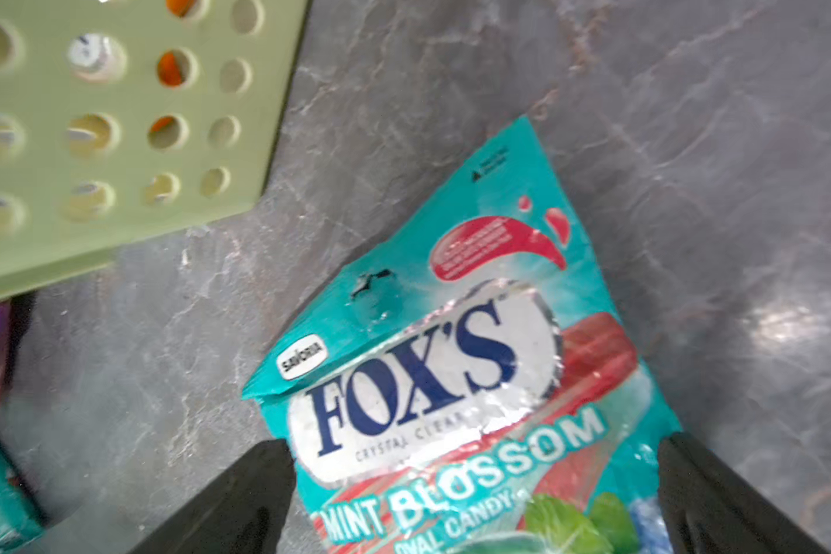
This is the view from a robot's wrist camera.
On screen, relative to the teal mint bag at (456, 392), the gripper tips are lower.
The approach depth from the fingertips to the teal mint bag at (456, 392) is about 0.6 inches.
